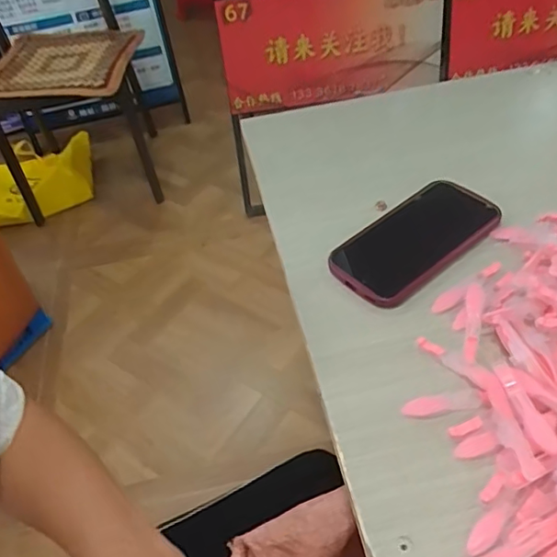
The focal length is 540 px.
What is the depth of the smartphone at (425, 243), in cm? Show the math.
Opposite edges: (351, 289), (474, 192)
Physical size parallel to the image plane ≈ 14.6 cm
Size in the image = √((474 - 351)² + (289 - 192)²) = 157 px
Depth = focal length · physical size / size in the image = 540 · 14.6 / 157 = 50.2 cm
